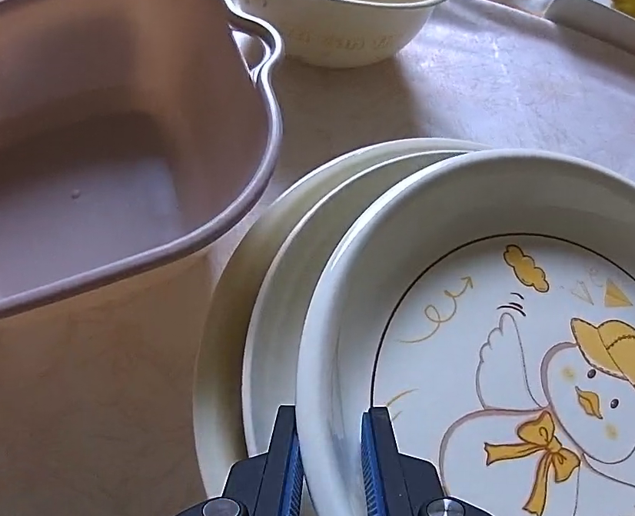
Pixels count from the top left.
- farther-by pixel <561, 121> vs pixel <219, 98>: 4 inches
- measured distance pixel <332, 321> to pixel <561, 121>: 9 inches
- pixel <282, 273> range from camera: 6 inches
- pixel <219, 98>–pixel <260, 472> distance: 5 inches
